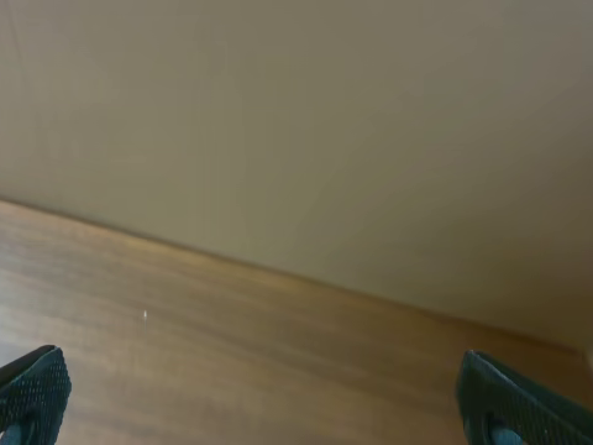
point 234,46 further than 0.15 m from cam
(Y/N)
Y
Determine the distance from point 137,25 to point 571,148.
0.384 m
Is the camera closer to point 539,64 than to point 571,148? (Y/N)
Y
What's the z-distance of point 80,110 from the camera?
0.389 m
